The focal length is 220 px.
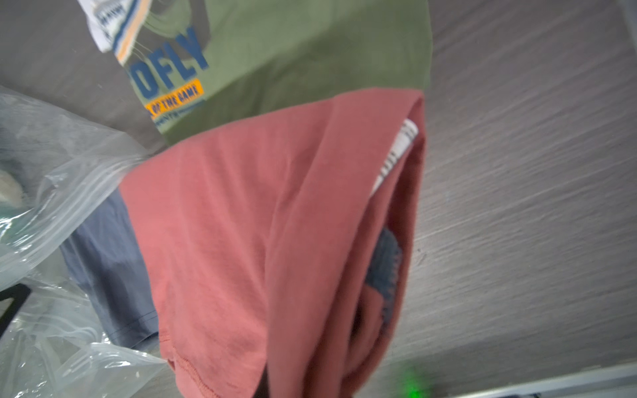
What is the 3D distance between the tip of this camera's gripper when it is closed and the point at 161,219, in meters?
0.141

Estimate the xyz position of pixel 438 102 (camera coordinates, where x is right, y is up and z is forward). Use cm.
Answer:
(10.3, 7.3, 18.0)

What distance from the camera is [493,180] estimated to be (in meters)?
0.181

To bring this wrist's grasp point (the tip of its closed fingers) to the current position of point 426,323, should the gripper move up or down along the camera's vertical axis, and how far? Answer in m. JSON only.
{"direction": "down", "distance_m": 0.060}

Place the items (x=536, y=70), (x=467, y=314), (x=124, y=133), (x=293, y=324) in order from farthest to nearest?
(x=124, y=133) → (x=467, y=314) → (x=536, y=70) → (x=293, y=324)

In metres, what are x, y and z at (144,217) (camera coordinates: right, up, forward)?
(-0.136, -0.013, 0.182)

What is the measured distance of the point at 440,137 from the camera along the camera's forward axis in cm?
18.4

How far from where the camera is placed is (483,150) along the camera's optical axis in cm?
17.9

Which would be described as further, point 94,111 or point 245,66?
point 94,111

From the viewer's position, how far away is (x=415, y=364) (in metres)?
0.224

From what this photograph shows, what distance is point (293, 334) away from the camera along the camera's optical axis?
0.069 metres

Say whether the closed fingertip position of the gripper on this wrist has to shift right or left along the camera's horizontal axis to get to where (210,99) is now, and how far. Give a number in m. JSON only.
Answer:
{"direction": "left", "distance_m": 0.094}

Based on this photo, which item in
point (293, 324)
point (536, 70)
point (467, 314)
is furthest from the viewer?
point (467, 314)

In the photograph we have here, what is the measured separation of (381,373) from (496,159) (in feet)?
0.724

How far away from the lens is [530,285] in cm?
18.8

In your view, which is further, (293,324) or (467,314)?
(467,314)

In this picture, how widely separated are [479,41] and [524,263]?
0.170 metres

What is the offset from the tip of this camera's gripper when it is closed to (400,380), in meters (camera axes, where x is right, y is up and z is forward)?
(0.092, -0.123, 0.135)

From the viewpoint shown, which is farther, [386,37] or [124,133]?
[124,133]

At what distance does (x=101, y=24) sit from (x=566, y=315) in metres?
0.482

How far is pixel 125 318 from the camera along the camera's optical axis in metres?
0.274

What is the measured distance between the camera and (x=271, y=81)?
191mm

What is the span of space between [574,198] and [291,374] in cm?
23.8

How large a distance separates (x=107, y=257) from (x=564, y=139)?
17.54 inches

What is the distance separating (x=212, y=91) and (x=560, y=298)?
342 millimetres

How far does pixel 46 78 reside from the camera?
262 mm

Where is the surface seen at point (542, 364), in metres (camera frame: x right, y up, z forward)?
(0.205, -0.135, 0.196)
